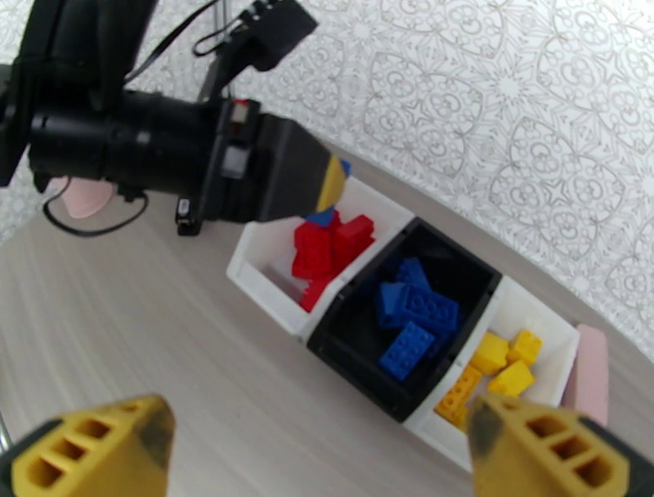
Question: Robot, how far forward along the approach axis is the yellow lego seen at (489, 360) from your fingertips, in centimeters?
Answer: 17.0 cm

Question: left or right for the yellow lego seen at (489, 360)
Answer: right

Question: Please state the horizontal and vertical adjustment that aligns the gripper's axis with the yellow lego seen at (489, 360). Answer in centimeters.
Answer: right by 17.2 cm / down by 16.0 cm

